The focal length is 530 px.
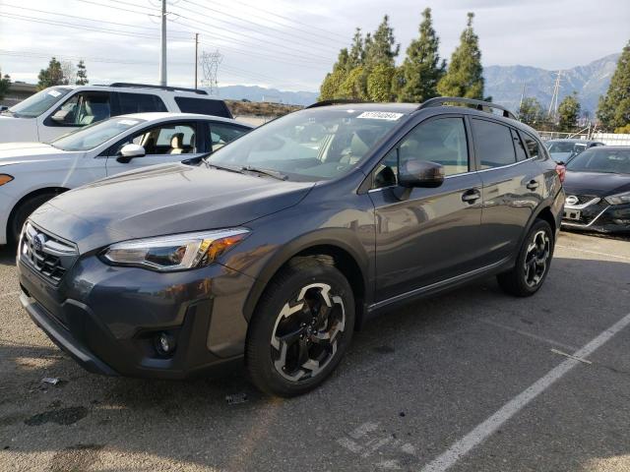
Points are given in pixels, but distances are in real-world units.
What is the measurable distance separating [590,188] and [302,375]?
6998mm

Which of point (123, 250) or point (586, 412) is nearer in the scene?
point (123, 250)

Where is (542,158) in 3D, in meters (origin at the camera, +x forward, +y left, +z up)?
(5.00, -2.17, 0.74)

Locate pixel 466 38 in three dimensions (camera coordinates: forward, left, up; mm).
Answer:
(38750, -11150, 14564)

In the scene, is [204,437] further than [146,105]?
No

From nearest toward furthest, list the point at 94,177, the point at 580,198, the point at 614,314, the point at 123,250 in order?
the point at 123,250, the point at 614,314, the point at 94,177, the point at 580,198

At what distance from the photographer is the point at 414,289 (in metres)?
3.59

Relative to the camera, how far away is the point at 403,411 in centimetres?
289

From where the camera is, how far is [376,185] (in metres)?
3.24

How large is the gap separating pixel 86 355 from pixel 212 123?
15.3ft

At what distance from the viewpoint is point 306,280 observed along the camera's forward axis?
278 centimetres

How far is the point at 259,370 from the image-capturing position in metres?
2.69

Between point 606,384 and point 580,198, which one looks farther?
point 580,198

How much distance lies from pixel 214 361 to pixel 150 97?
24.9 feet

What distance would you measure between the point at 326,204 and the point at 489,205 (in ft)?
5.75

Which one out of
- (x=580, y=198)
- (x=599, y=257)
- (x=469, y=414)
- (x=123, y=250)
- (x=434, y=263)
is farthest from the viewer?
(x=580, y=198)

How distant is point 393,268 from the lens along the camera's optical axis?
332 centimetres

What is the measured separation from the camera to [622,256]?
23.2 ft

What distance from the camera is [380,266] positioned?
10.6 feet

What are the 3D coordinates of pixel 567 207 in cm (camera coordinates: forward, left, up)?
(826, -397, 44)

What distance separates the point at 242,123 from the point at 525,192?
13.4ft

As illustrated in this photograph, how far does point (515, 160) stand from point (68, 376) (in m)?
3.82

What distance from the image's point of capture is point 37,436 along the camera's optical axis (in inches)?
98.0
